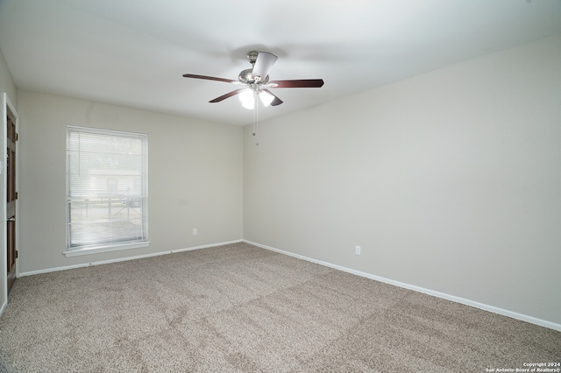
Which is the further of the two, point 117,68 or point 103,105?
point 103,105

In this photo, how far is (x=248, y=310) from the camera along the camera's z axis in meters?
2.74

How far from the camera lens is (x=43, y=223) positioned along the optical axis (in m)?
3.84

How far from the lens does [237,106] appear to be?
14.6 ft

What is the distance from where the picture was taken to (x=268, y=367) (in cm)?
189

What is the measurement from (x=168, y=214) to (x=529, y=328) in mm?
4907

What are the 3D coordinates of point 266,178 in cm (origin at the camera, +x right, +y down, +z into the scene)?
(-28, -16, 536)

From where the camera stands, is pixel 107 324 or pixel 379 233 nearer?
pixel 107 324

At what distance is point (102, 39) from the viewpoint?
8.03 ft

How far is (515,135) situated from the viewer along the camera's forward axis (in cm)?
257

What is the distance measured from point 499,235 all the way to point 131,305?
368 centimetres

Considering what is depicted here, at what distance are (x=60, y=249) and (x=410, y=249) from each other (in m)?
4.72

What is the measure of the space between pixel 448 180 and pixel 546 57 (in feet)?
4.28

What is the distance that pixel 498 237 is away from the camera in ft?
8.75

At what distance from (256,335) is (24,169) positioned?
376 cm

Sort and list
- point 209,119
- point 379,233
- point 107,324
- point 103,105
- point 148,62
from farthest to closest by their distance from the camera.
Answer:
point 209,119 → point 103,105 → point 379,233 → point 148,62 → point 107,324

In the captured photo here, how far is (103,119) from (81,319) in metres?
2.99

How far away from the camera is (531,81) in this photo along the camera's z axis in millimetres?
2492

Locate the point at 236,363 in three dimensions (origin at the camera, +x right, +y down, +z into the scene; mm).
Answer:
(-305, 1222, 1920)

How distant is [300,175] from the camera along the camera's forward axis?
15.4 feet

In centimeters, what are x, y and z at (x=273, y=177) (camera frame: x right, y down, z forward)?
(-14, -17, 521)

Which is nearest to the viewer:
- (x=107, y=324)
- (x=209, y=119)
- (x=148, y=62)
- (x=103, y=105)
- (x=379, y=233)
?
(x=107, y=324)

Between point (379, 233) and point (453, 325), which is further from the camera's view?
point (379, 233)
